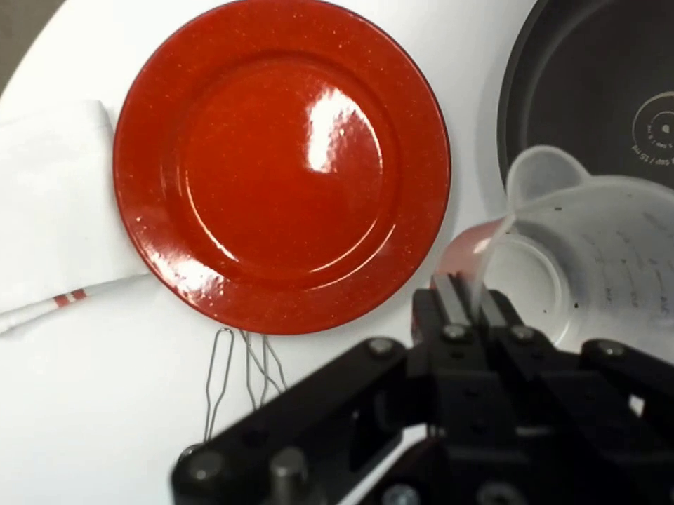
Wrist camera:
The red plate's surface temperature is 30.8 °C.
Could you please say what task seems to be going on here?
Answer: The gripper seems to be handling a translucent measuring jug over a table set with kitchenware.
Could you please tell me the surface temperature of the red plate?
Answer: The red plate's surface temperature is 30.8 °C.
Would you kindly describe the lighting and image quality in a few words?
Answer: Bright, with glare and slight blur
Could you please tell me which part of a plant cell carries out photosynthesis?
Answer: Photosynthesis takes place in the chloroplasts.
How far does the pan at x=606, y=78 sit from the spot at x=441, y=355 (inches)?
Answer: 15.3
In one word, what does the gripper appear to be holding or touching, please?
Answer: Jug
